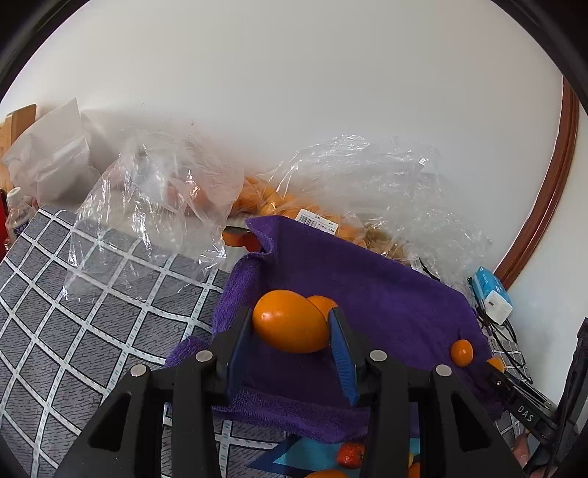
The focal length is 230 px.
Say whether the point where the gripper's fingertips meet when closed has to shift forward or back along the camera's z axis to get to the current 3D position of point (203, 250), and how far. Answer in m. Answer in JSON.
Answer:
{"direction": "forward", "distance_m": 0.052}

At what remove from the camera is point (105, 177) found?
0.566 ft

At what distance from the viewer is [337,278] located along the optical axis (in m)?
0.260

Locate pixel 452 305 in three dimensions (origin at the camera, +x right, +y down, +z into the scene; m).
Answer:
(0.253, 0.077, 0.282)

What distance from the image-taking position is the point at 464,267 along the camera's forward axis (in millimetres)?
368

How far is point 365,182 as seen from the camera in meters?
0.330

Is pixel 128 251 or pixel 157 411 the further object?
pixel 128 251

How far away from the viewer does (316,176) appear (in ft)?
1.048

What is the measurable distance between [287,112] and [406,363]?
0.378 m

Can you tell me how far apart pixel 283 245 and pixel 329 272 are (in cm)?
6.3

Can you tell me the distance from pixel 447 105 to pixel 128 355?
21.72 inches

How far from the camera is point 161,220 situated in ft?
0.641

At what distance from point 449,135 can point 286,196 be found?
0.336m

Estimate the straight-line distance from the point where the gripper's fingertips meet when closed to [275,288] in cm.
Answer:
8.4

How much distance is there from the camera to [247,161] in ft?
1.140

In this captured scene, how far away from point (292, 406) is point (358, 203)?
0.309 m

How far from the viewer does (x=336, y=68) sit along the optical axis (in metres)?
0.261

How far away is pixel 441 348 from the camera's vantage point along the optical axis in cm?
22.1

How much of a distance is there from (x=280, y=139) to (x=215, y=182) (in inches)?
6.02

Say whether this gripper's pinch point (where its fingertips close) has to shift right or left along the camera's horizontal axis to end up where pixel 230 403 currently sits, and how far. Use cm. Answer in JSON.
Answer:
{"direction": "left", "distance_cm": 2.0}

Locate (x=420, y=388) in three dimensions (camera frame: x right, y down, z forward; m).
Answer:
(0.046, 0.047, 0.060)

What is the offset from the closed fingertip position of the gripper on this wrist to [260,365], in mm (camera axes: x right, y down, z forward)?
(-21, 42, 14)

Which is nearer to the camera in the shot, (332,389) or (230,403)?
(230,403)

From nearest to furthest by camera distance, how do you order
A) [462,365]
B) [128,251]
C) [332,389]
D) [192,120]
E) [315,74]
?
[332,389], [128,251], [462,365], [315,74], [192,120]

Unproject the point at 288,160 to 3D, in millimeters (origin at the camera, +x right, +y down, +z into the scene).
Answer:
(-3, -138, 310)

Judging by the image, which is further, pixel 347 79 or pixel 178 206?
pixel 347 79

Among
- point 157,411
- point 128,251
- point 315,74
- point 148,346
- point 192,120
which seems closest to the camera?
point 157,411
